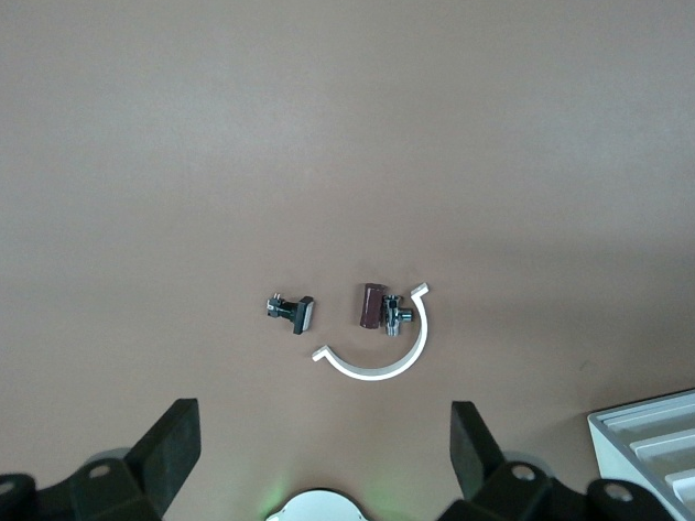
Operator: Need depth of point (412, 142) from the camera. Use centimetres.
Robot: 58.1 centimeters
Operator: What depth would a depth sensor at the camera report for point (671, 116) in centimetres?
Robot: 55.5 centimeters
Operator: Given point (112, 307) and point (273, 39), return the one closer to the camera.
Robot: point (273, 39)
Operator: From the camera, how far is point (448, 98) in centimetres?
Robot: 56.7 centimeters
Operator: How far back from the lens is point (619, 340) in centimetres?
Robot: 61.9 centimeters
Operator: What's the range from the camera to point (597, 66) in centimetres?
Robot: 54.9 centimeters
